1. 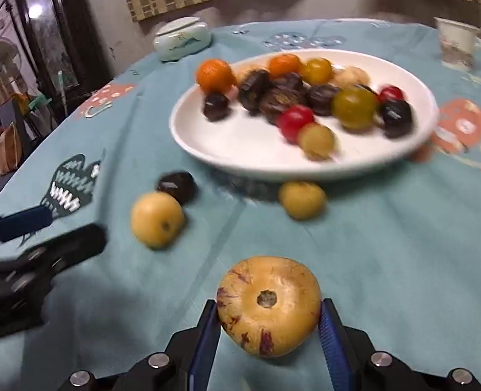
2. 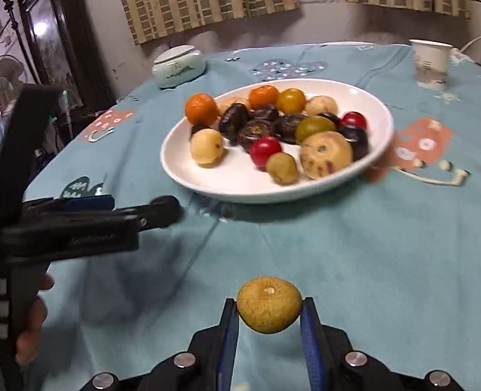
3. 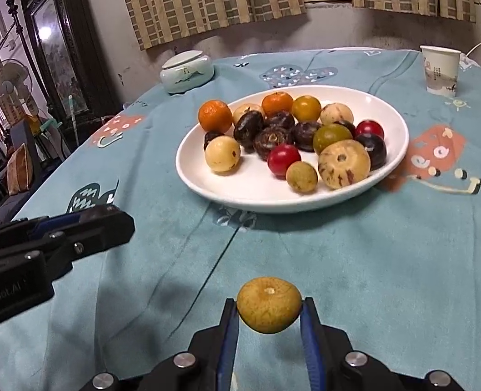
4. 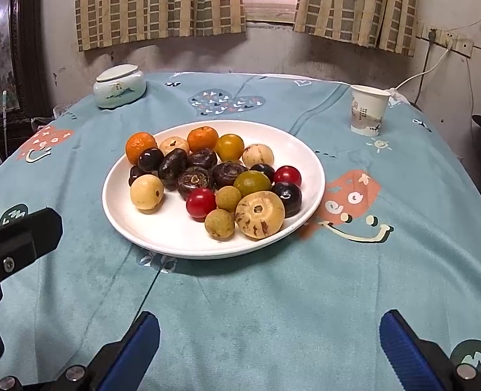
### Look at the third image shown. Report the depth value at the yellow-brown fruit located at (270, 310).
about 10.0 cm

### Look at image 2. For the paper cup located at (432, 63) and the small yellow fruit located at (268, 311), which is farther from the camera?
the paper cup

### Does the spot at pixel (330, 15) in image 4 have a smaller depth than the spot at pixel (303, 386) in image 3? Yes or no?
no

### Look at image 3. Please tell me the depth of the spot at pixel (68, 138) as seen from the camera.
about 169.4 cm

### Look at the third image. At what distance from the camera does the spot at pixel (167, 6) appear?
about 108.6 cm

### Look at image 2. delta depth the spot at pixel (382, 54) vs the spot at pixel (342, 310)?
about 36.1 cm

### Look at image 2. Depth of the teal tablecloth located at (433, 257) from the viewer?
about 15.8 cm

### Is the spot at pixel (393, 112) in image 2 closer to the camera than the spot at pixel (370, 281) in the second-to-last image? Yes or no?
no

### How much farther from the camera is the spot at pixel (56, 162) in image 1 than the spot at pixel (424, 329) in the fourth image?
19.2 cm

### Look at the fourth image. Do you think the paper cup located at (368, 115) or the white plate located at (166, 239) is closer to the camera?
the white plate

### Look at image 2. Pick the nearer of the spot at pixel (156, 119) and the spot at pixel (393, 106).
the spot at pixel (393, 106)

